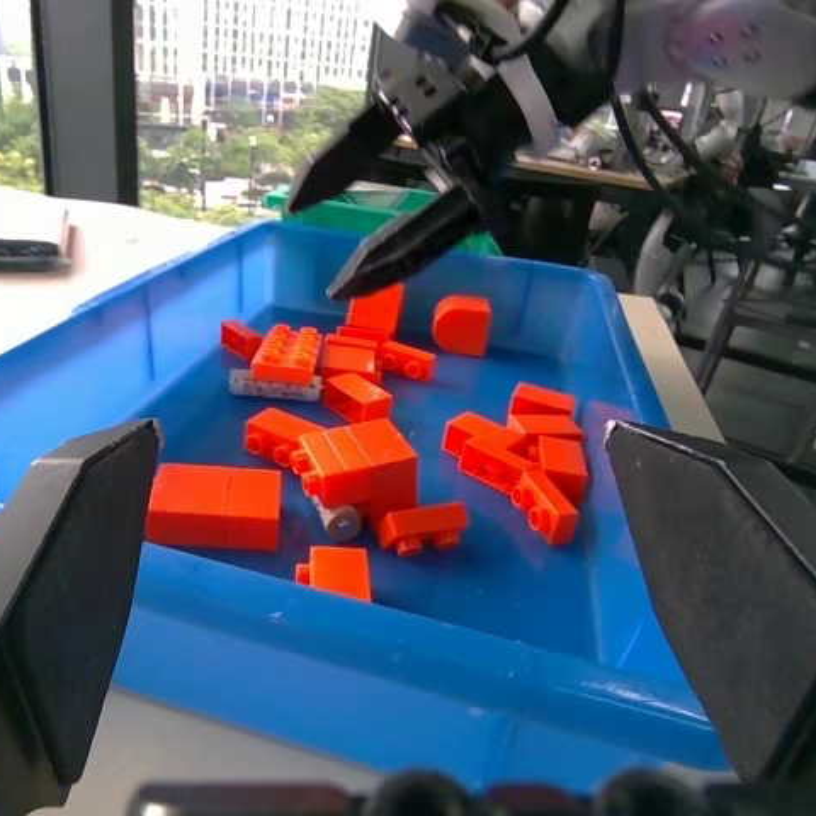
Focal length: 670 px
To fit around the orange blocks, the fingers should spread 1.7 inches.
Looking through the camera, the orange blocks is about 9.5 inches away.
